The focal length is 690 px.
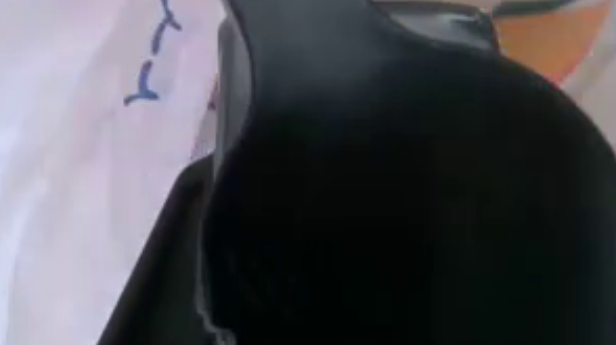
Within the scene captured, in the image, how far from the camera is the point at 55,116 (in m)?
0.176

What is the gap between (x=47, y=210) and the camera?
0.179 m

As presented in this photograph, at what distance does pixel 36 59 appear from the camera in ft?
0.540

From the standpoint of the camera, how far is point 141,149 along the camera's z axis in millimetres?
208

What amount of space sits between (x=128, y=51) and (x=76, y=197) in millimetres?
43

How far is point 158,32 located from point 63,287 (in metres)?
0.076

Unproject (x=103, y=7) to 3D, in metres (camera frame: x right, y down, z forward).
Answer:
(-0.052, -0.042, 0.176)

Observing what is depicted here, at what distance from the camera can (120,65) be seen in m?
0.191

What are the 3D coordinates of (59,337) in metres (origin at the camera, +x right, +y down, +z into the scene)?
(-0.067, 0.045, 0.182)

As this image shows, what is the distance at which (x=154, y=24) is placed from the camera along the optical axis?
0.194m

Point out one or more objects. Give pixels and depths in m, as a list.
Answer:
- bag [24, 197]: 0.171 m

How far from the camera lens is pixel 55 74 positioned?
6.75 inches

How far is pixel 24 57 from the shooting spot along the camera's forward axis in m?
0.161
